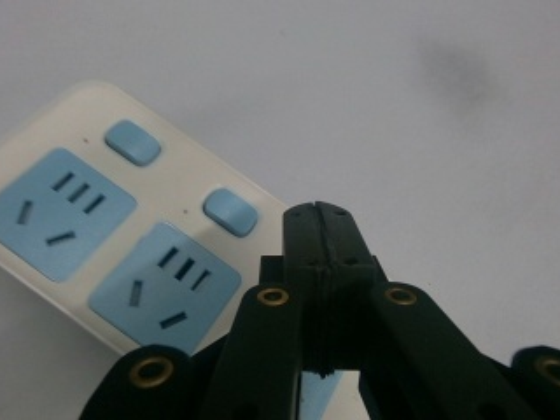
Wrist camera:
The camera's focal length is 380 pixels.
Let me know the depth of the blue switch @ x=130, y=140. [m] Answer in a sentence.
From where the picture was taken, the blue switch @ x=130, y=140 is about 0.131 metres away.

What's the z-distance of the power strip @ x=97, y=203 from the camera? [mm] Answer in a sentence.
The range from the camera to the power strip @ x=97, y=203 is 121 millimetres.

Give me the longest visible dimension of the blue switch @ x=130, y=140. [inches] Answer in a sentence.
Tip to tip, the blue switch @ x=130, y=140 measures about 0.7 inches.

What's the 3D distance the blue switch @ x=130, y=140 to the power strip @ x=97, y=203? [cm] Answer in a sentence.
Between the blue switch @ x=130, y=140 and the power strip @ x=97, y=203, the distance is 2.5 centimetres.

